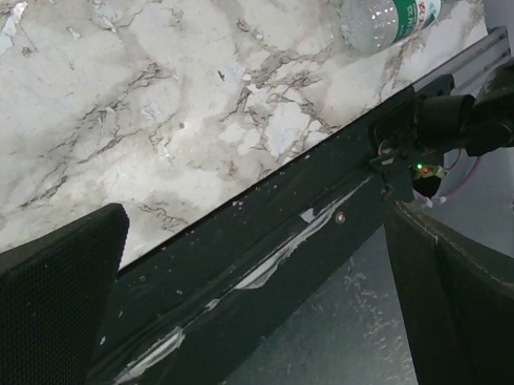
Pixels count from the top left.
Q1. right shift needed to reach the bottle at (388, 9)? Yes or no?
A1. yes

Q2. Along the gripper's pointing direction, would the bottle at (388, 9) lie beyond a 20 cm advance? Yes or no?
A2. yes

